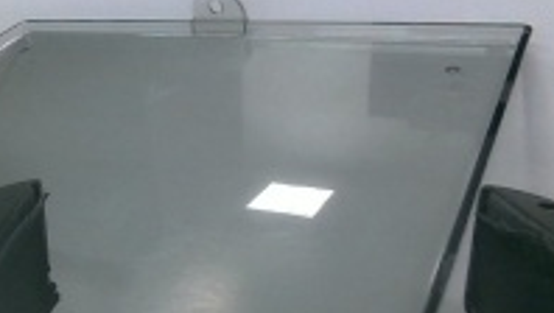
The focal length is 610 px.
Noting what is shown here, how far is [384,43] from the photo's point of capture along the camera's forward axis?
0.176 m

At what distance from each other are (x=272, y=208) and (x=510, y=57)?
0.070m

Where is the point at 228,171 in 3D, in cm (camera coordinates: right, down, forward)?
(-1.3, 0.4, 16.2)

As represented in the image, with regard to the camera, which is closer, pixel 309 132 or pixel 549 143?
pixel 549 143

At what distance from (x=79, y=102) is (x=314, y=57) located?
0.080 m

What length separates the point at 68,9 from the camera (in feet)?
0.786

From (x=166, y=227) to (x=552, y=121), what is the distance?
9.5 cm

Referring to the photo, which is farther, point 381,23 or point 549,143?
point 381,23

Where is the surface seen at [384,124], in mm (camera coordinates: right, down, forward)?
(26, -8, 158)

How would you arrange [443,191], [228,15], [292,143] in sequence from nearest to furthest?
[443,191] → [292,143] → [228,15]

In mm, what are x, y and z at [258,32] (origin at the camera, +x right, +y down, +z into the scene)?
(-6, -39, 195)

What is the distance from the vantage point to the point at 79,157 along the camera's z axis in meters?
0.181

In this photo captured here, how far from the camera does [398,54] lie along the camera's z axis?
17.2 cm

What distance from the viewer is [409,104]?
159 mm

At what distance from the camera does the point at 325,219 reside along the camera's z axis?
0.145 m

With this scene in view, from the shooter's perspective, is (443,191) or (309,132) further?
(309,132)

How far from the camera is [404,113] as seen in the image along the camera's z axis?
0.521 feet

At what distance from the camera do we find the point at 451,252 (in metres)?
0.122

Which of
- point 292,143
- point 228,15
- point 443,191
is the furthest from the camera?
point 228,15

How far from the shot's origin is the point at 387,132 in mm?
156

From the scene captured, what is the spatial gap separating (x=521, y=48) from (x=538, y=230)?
0.312 feet

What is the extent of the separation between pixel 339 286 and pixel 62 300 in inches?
2.73

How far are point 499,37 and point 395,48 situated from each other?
26 mm
